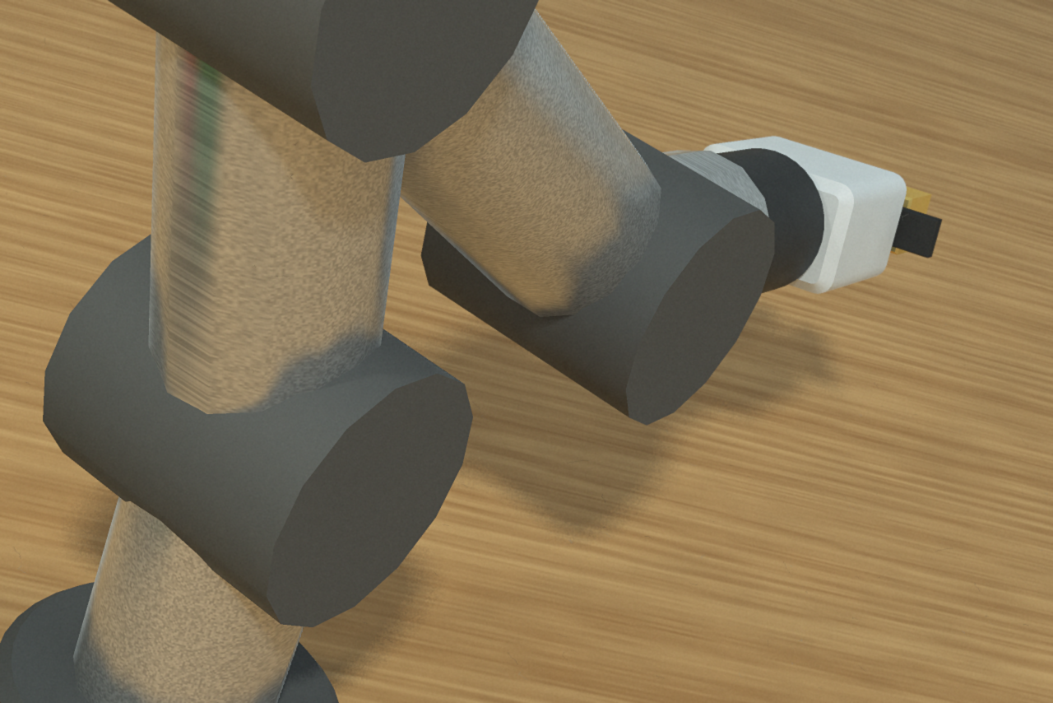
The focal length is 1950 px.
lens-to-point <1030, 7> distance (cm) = 193.3
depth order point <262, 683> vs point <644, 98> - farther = point <644, 98>
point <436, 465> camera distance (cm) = 52.9
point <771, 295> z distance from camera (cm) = 106.5
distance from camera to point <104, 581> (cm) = 53.8
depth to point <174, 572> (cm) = 51.7
